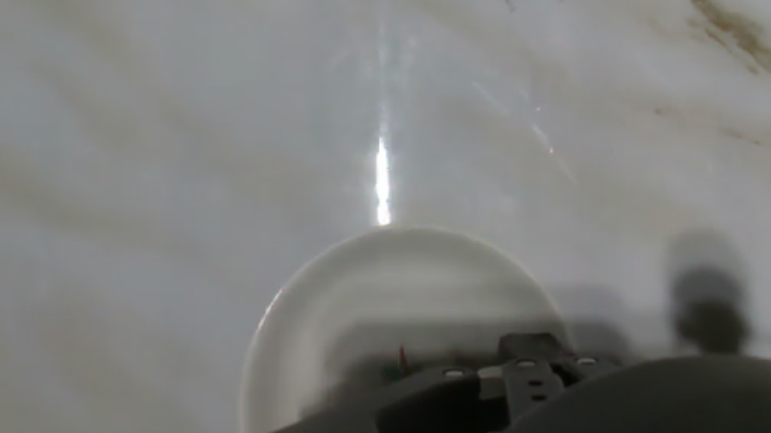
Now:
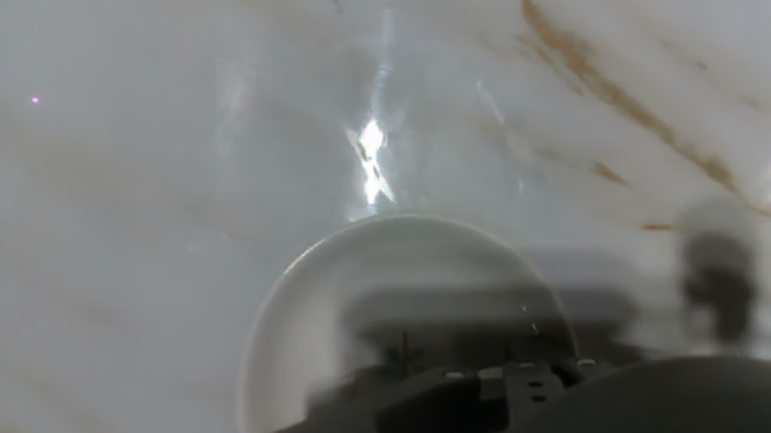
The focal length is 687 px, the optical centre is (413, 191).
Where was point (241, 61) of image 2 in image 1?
[421, 65]
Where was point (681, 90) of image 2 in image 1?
out of view
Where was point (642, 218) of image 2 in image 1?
out of view
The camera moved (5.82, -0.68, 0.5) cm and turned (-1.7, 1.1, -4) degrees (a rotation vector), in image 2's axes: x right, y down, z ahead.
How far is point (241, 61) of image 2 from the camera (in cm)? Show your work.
Match in image 1: (421, 65)
Lens distortion: small
With the camera's turn undone = (421, 65) rotated by (1.7, -1.1, 4) degrees = (417, 44)
Parallax in x = 417 − 241 = 176 px
Pixels from centre = 417 − 413 = 4 px
Depth = (focal length × move right − pixels from centre × move ahead) ÷ parallax = (687 × 5.82 − 4 × 0.5) ÷ 176 = (3998.34 − 2) ÷ 176 = 3996.34 ÷ 176 = 22.7 cm
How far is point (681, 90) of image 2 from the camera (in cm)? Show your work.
Match in image 1: out of view, so can't triangulate
Estimated depth ≈ 23.4 cm
